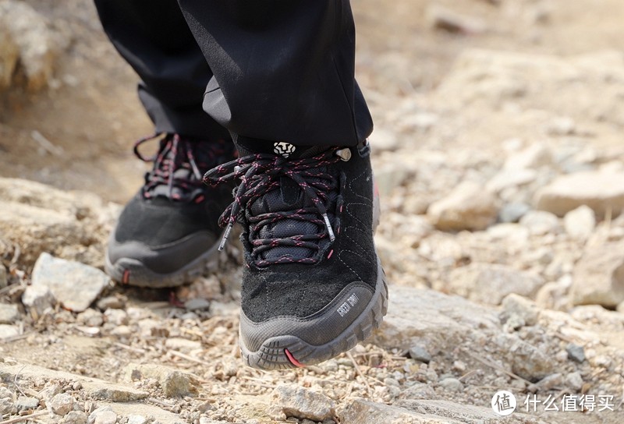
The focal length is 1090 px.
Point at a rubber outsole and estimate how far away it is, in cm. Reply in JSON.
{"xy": [320, 353], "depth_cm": 84.1}
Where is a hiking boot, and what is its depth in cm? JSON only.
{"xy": [305, 252], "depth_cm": 87.9}
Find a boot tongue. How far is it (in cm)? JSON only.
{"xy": [282, 199], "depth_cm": 88.4}
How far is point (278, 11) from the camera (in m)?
0.82
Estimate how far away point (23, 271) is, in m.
1.03
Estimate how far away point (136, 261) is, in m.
1.01
